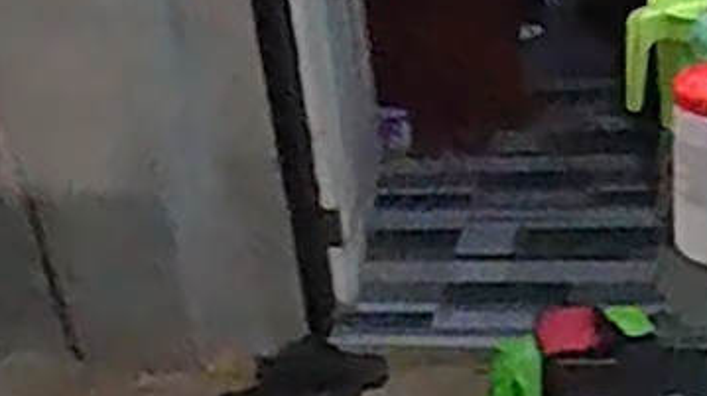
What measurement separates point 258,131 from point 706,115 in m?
1.951

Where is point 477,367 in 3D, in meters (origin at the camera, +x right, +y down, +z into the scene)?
(0.291, 0.398, 2.812)

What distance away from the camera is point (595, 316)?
177.7 centimetres

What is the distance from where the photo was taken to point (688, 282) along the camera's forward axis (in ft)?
3.737

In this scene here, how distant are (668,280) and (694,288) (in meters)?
0.039

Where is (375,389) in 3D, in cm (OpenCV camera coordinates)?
(5.3, 46.6, 292.3)

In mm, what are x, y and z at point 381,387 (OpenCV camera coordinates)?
(67, 460, 2918)

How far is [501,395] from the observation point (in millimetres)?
2708

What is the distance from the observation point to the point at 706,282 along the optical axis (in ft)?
3.703

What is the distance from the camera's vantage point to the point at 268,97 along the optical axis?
2.952 metres

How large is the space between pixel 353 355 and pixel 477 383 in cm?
33.7

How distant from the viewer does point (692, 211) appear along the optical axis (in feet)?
3.735

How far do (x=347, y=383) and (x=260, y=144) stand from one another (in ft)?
2.043

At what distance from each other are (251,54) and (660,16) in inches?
63.61

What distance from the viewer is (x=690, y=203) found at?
113.7 centimetres

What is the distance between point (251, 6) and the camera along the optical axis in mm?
2947

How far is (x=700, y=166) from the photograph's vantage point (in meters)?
1.121
